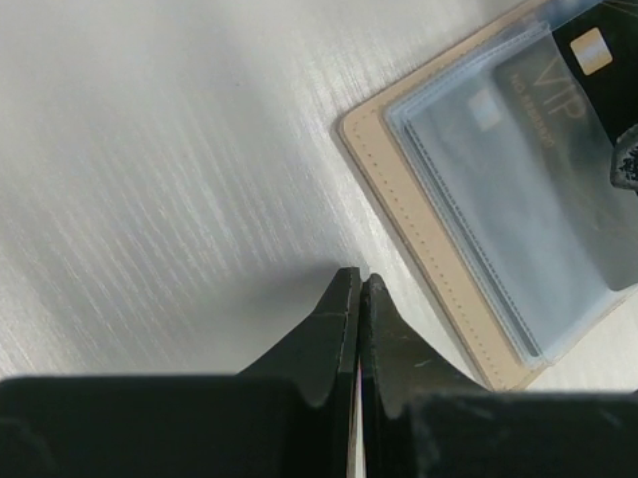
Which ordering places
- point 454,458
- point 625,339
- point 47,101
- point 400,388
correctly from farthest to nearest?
point 625,339 > point 47,101 > point 400,388 > point 454,458

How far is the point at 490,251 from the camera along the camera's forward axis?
15.6 centimetres

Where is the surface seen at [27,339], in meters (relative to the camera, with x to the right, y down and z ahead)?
(-0.071, 0.024, 0.133)

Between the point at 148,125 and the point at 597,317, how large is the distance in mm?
155

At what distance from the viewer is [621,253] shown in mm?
168

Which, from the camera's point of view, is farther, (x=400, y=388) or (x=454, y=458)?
(x=400, y=388)

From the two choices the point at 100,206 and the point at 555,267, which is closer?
the point at 100,206

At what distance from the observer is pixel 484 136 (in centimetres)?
15.1

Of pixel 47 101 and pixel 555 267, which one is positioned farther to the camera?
pixel 555 267

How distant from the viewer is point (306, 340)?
0.313 feet

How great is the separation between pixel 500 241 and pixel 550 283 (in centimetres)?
2.5

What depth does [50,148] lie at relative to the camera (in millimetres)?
129

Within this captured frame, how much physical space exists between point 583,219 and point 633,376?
68mm

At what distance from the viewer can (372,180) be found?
15.0 centimetres

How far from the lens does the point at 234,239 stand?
0.14 meters

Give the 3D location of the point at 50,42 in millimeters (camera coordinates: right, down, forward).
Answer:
(-64, -47, 126)

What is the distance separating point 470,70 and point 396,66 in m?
0.02

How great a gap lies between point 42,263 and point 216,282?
0.04m

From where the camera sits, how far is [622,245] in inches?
6.60

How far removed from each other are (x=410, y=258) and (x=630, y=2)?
0.360 feet

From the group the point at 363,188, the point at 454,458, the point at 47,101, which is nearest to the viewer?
the point at 454,458

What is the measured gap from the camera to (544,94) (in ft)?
0.51

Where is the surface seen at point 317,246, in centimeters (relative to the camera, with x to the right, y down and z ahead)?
(0.0, 0.2, 14.9)
